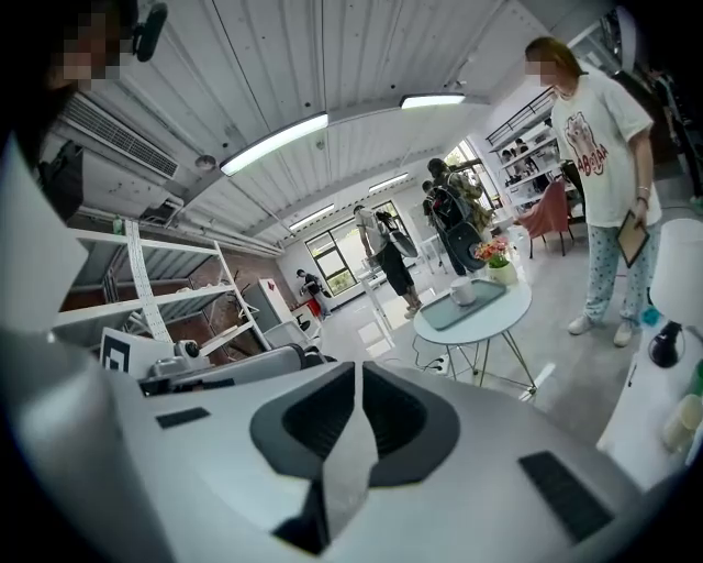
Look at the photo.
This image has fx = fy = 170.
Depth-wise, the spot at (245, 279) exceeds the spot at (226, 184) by 3.8 ft.
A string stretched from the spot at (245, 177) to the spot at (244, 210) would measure 2.8 ft.
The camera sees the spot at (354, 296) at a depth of 15.1 ft.
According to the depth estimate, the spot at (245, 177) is 6.2 ft from the camera.
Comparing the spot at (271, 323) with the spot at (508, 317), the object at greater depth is the spot at (271, 323).
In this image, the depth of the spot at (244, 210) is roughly 8.5 ft.
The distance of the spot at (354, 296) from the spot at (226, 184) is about 12.4 ft.
